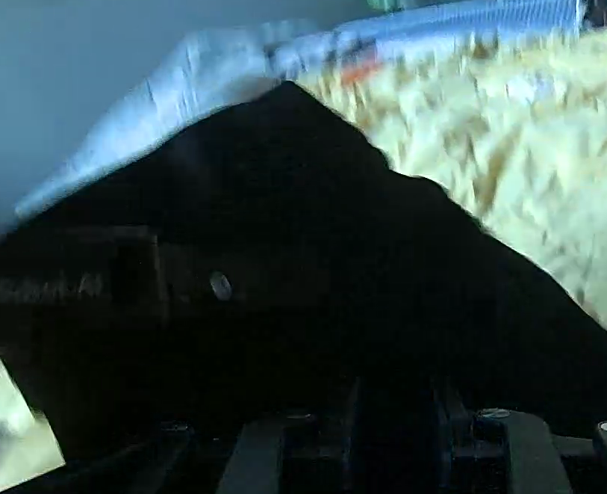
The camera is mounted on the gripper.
What depth does the camera see pixel (488, 26) at (centimeters)? Roughly is fine. Answer in JSON. Answer: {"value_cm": 105}
Pixel (573, 208) from pixel (567, 140), distance (centimeters)? Roughly is fine. Answer in JSON. Answer: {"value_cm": 10}
More than 12cm between the camera and pixel (511, 445)? Answer in JSON. Answer: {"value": false}
If you stretched a string from pixel (488, 26) straight to pixel (360, 102), how long would it be (centimeters)? Roughly is fine. Answer in JSON. Answer: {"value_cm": 50}
Out of pixel (360, 102) and pixel (567, 140), which one is the farther away? Answer in JSON. Answer: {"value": "pixel (360, 102)"}
How far does pixel (65, 55) lie from the point of view of this shot (centimeters)? Roughly is fine. Answer in JSON. Answer: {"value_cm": 185}
what is distance of pixel (562, 182) to the camera
Measure in centimeters. Roughly is fine. Answer in JSON. Answer: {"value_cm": 37}
